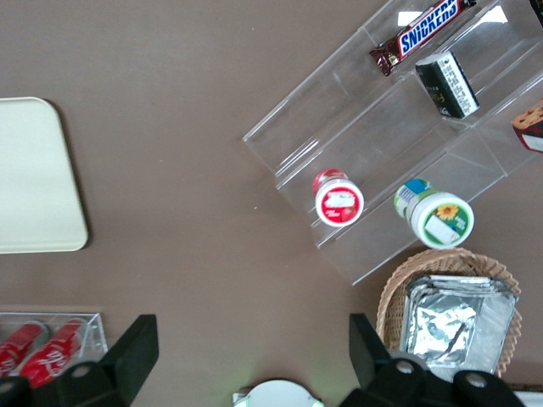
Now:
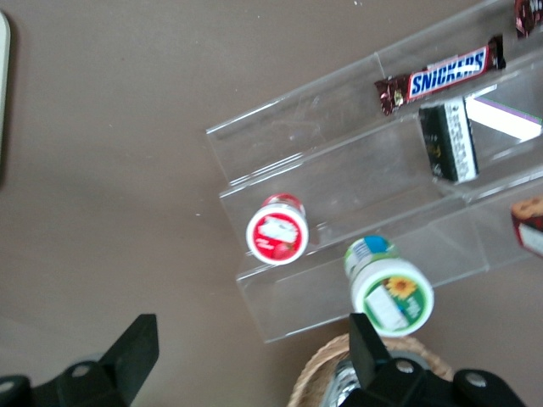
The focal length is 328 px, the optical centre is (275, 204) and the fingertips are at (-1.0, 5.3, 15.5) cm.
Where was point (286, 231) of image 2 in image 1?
[346, 199]
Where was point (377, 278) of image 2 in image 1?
[428, 211]
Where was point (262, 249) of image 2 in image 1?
[332, 218]
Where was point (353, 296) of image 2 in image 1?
[414, 229]
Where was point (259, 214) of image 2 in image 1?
[322, 193]
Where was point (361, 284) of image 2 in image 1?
[418, 219]
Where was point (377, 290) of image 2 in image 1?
[431, 219]
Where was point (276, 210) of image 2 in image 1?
[333, 186]
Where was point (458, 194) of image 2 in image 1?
[467, 126]
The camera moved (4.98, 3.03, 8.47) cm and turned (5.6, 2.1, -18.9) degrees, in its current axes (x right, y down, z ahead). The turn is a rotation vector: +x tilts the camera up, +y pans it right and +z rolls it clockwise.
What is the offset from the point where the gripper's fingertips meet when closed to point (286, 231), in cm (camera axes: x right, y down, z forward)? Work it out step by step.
Match in image 1: (346, 199)
Lens distortion: small
With the camera's turn undone = (346, 199) rotated by (-5.6, -2.1, 18.9) degrees = (327, 252)
Shift in x = 327 − 286 = 41 px
Pixels from centre = 327 − 275 = 52 px
Depth = (focal length × move right − pixels from centre × move ahead) ÷ shift = (328 × 4.98 − 52 × 8.47) ÷ 41 = (1633.44 − 440.44) ÷ 41 = 1193 ÷ 41 = 29.1 cm
Right of the camera = (x − centre x) × depth ÷ focal length = (286 − 275) × 29.1 ÷ 328 = 1.0 cm
Down from the camera = (y − centre y) × depth ÷ focal length = (231 − 204) × 29.1 ÷ 328 = 2.4 cm
From the fingertips = (right, down, depth) − fingertips = (1.0, 2.4, 29.1) − (-1.0, 5.3, 15.5) = (2.0, -2.9, 13.6) cm
Between the fingers? no
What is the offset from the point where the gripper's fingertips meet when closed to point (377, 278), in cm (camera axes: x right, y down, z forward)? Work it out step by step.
Match in image 1: (428, 211)
Lens distortion: small, but the point shifts too little to triangulate reliably
Depth ≈ 22.9 cm
Right of the camera = (x − centre x) × depth ÷ focal length = (377 − 275) × 22.9 ÷ 328 = 7.1 cm
Down from the camera = (y − centre y) × depth ÷ focal length = (278 − 204) × 22.9 ÷ 328 = 5.2 cm
From the fingertips = (right, down, depth) − fingertips = (7.1, 5.2, 22.9) − (-1.0, 5.3, 15.5) = (8.1, -0.1, 7.4) cm
Between the fingers? no
